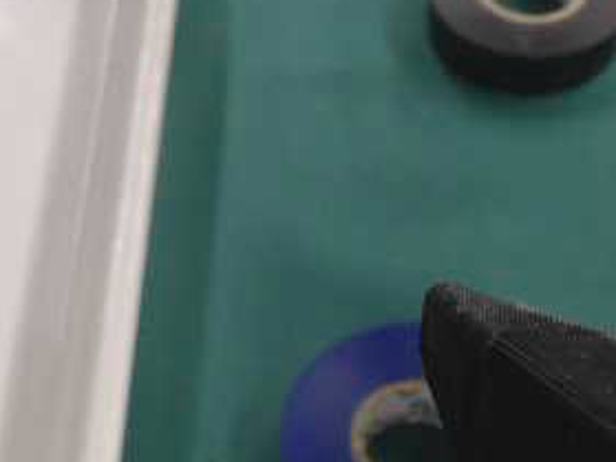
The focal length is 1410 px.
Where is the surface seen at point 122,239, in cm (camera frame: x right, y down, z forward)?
(-5.2, 0.2, 39.2)

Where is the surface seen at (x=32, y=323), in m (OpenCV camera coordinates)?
(-0.084, 0.028, 0.423)

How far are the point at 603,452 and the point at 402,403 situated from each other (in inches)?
10.96

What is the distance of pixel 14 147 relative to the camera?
0.465 meters

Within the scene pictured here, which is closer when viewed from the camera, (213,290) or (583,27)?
(213,290)

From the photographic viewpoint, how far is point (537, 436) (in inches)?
5.17

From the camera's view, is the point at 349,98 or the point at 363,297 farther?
the point at 349,98

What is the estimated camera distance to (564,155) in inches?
18.34

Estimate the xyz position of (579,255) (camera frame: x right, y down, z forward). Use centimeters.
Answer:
(8.3, 0.8, 44.2)

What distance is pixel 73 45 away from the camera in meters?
0.493

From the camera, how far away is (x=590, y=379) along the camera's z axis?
126mm

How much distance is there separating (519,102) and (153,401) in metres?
0.163

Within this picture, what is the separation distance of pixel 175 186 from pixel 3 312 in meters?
0.071

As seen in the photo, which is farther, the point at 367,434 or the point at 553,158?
the point at 553,158

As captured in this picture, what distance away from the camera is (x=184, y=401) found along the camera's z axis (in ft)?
1.342

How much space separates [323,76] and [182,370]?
0.125 m

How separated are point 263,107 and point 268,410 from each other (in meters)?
0.116

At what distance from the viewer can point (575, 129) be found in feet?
1.550

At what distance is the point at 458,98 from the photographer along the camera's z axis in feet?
1.576

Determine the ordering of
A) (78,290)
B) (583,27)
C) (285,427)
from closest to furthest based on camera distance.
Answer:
(285,427) < (78,290) < (583,27)

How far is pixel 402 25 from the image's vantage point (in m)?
0.501

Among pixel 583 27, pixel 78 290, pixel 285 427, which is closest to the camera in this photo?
pixel 285 427

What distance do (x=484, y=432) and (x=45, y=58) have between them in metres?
0.369
